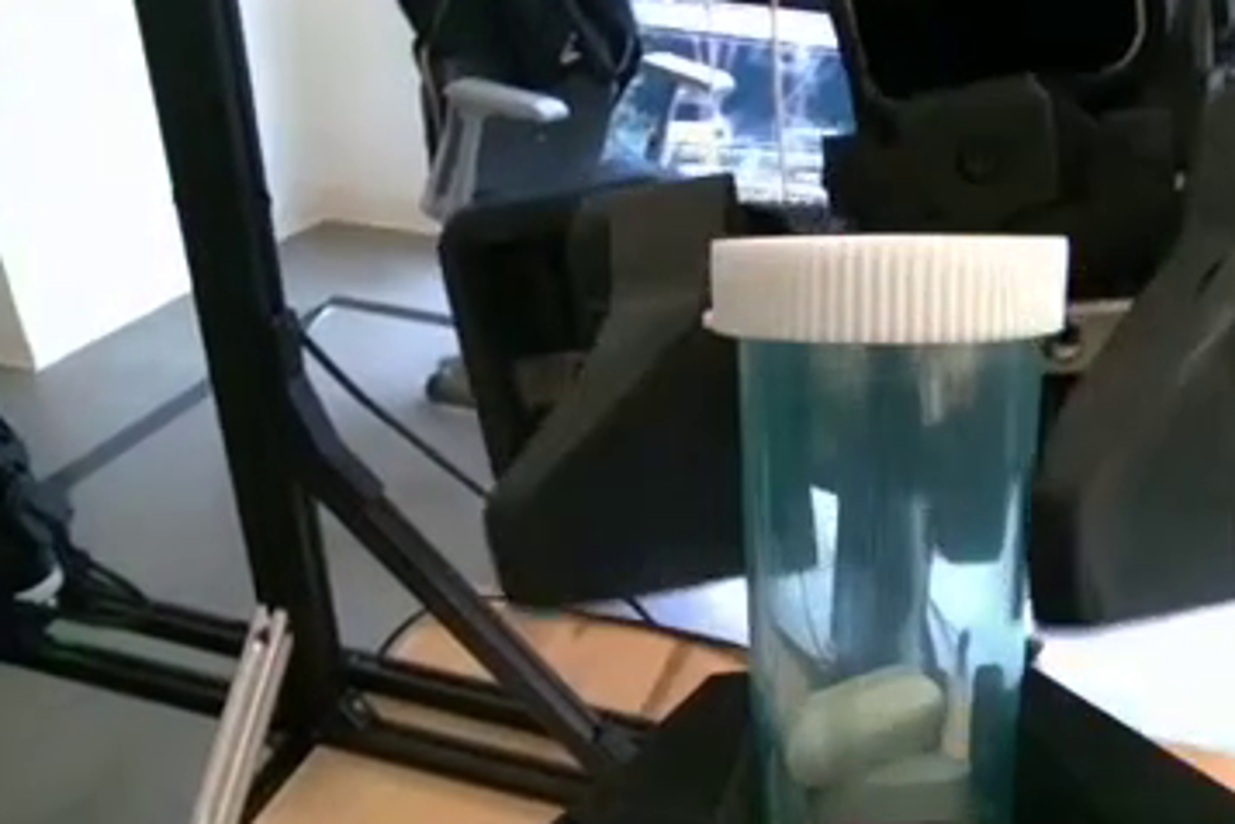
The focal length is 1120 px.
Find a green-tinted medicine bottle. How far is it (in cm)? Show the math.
Location: (876, 624)
Edge pixels: (748, 631), (1025, 631)
Size in the image = 1025 - 748 = 277 px
Real size ~ 2.2 cm
Depth = focal length * real size / size in the image = 1120 * 2.2 / 277 = 8.9 cm
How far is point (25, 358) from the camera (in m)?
2.778
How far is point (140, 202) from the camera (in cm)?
296.5
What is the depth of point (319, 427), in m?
0.608
